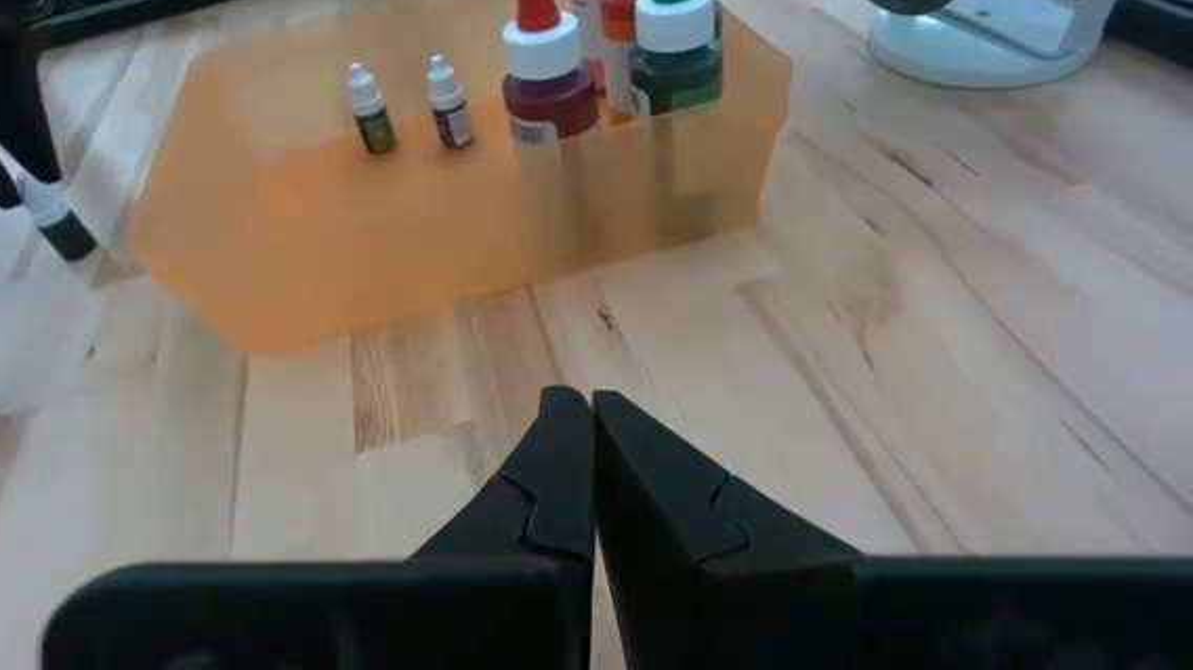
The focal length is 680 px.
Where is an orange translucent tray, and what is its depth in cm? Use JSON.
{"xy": [314, 238], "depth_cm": 24.2}
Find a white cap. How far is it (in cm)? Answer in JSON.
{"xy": [677, 26], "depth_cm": 23.3}
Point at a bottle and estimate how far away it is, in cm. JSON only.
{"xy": [551, 95], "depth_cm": 23.8}
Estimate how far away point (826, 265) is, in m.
0.267
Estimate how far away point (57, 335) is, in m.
0.320
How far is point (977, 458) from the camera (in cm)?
20.2
